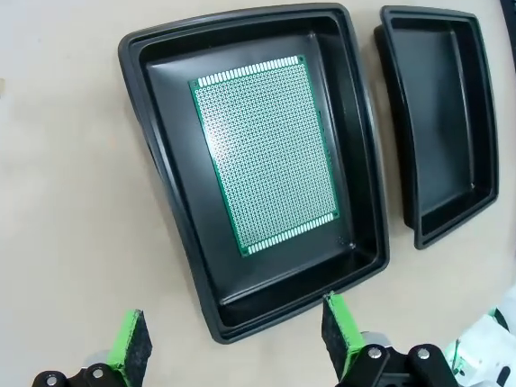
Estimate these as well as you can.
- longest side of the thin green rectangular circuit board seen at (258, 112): 11.8 centimeters
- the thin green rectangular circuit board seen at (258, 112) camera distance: 19.8 centimeters
